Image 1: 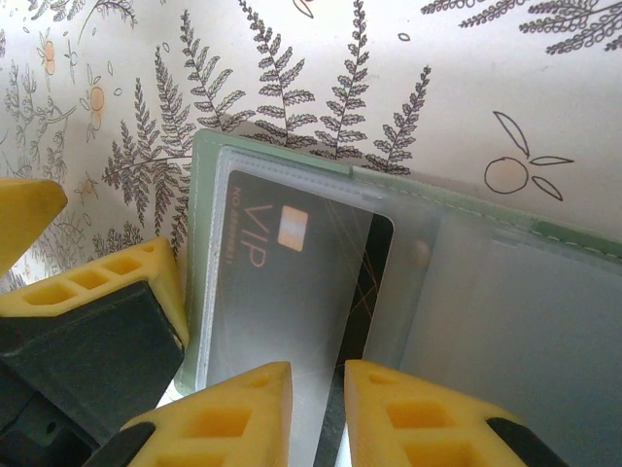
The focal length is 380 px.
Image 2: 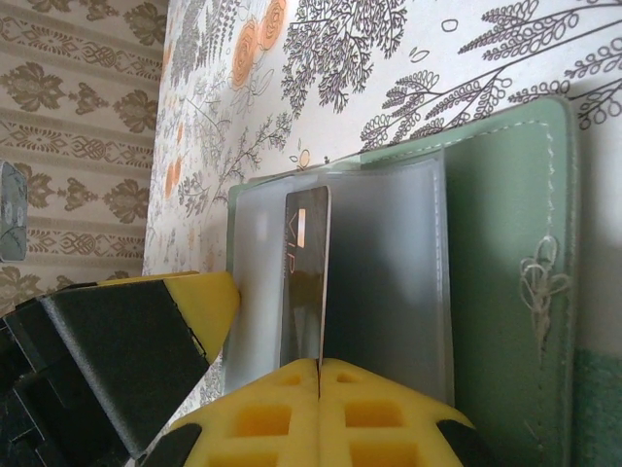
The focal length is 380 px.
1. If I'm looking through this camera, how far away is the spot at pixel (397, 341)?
~4 inches.
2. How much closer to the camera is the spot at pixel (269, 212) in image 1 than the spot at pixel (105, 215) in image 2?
18 inches.
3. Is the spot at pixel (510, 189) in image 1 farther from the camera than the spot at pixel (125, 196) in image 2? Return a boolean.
False
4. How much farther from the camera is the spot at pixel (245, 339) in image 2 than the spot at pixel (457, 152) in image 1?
3 inches.
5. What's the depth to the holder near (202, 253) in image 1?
~5 inches.
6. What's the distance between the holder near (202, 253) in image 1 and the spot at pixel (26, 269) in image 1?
~8 inches.
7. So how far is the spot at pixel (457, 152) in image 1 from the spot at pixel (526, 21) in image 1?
~1 inch.
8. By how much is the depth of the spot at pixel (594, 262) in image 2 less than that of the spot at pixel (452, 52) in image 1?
1 inch.
